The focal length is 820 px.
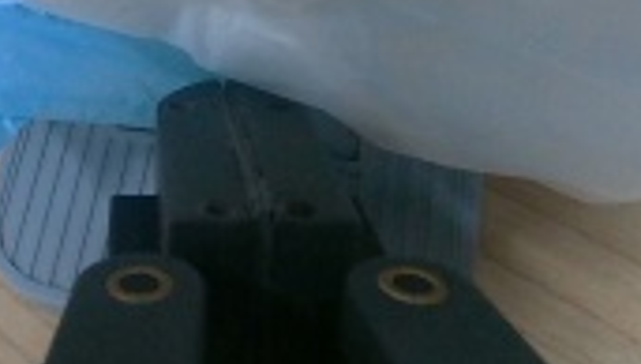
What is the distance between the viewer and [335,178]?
0.277 ft

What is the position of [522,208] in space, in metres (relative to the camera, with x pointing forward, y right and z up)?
(0.132, 0.029, -0.004)

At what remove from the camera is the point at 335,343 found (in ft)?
0.258

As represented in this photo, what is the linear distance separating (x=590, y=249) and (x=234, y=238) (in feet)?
0.231

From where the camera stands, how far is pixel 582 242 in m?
0.130

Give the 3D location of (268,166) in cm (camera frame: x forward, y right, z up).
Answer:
(8.5, -0.6, 0.2)

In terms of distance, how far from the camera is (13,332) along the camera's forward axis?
0.378ft

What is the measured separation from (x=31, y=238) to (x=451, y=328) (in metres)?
0.073

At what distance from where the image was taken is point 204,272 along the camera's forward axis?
0.252ft

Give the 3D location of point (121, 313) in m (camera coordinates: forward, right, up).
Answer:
(0.066, -0.016, -0.011)

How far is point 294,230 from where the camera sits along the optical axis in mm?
77

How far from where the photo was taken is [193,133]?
9.0 centimetres

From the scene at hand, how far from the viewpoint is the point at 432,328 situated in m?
0.068

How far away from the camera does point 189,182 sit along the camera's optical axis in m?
0.082
